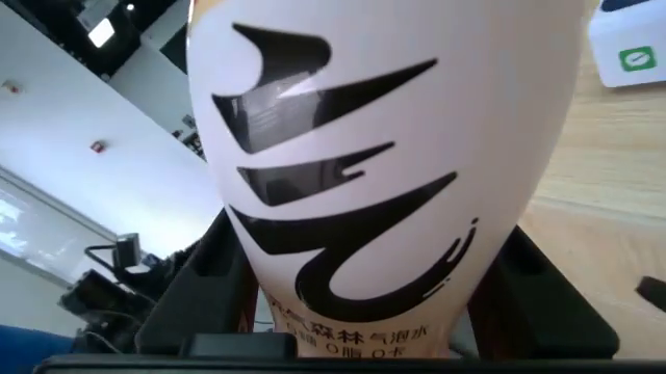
Depth estimate for the spot at (588,287), please.
A. 27.0 centimetres
B. 3.2 centimetres
C. 13.2 centimetres
D. 6.5 centimetres
Answer:
A.
